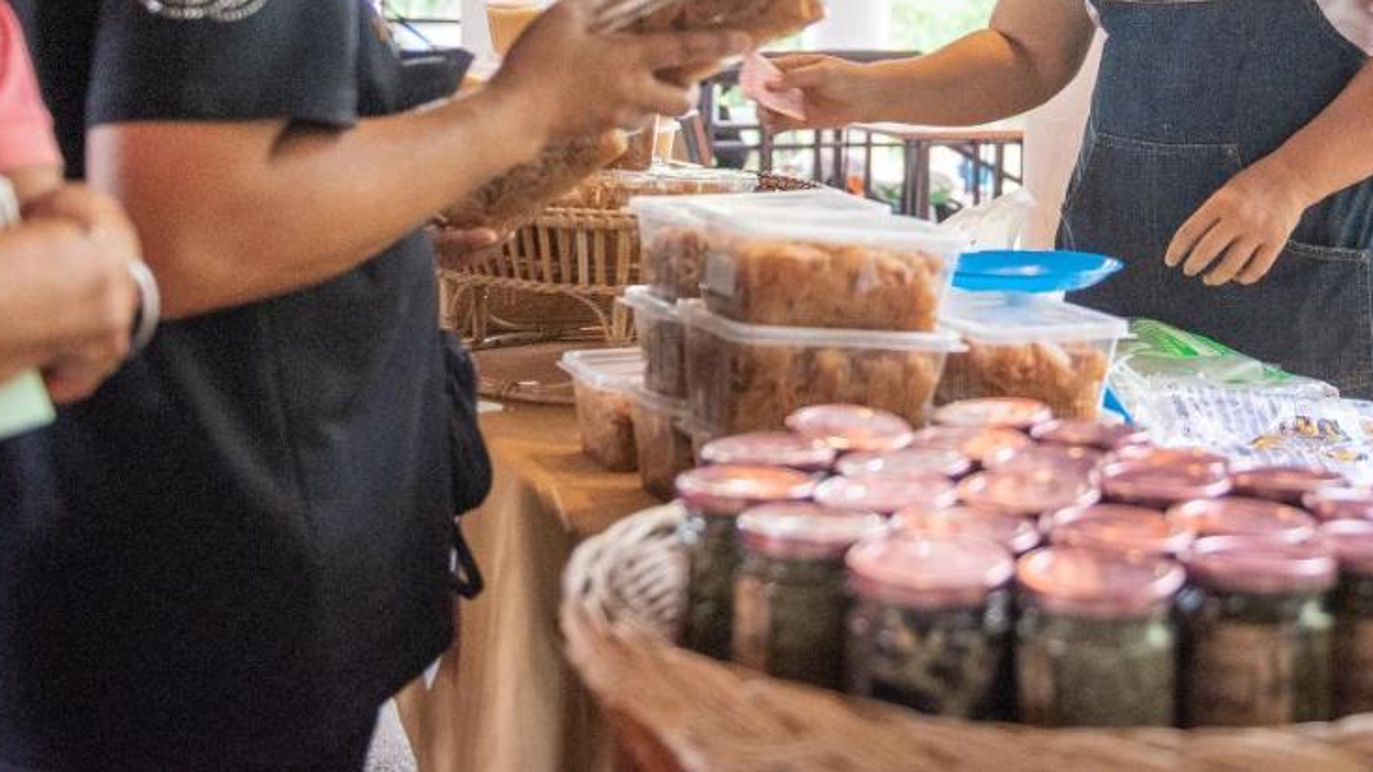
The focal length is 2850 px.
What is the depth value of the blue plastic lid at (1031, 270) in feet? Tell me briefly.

The depth is 6.4 feet.

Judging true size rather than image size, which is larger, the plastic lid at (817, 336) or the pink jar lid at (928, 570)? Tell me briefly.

The plastic lid, at its longest.

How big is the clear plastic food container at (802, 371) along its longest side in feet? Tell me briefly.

It's about 0.5 feet long.

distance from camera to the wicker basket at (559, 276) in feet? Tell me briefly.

It's roughly 7.6 feet from the lens.

